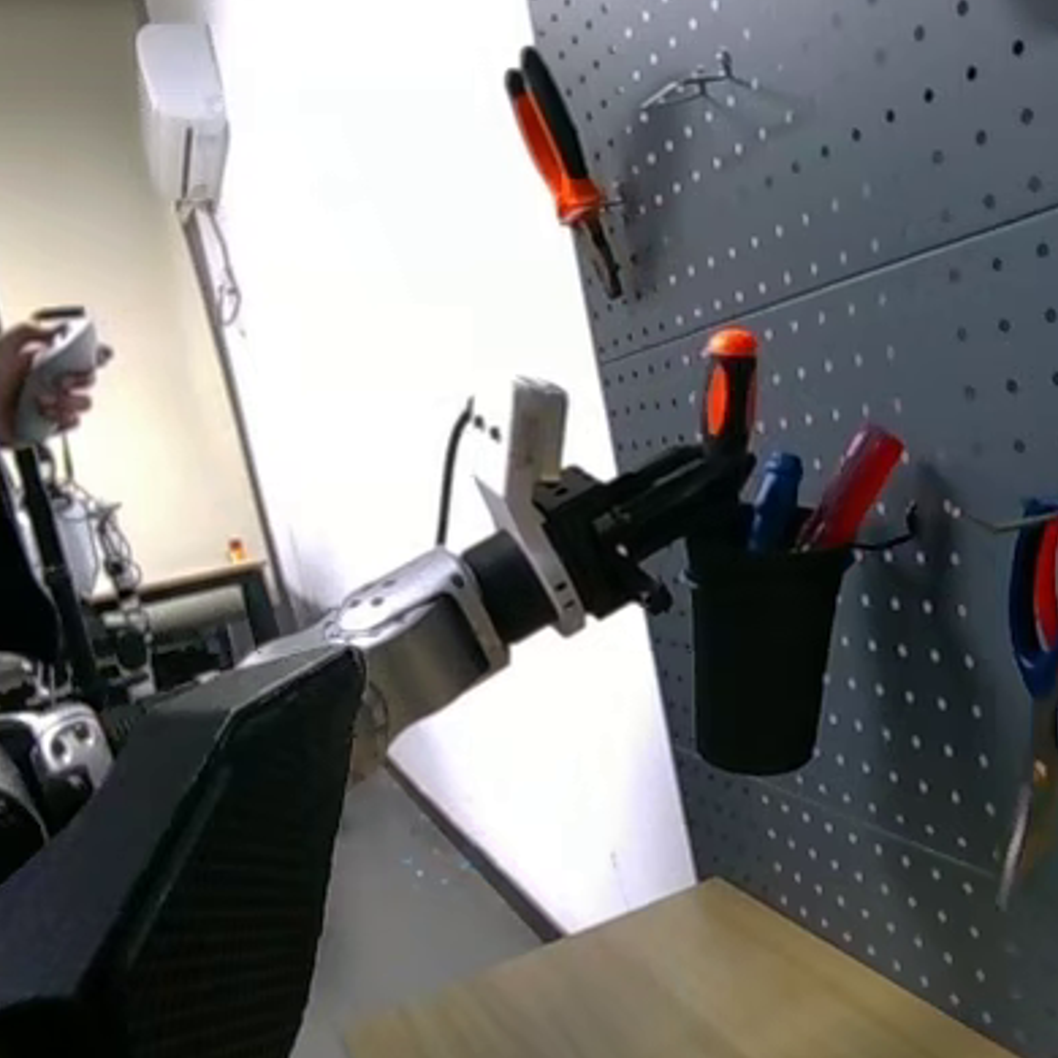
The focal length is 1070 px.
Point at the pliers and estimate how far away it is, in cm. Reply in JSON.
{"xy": [543, 118], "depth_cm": 67.0}
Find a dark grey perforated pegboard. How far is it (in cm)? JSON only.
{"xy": [1037, 221], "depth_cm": 38.6}
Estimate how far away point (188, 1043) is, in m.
0.066
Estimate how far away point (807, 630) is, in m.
0.493
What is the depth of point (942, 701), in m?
0.505
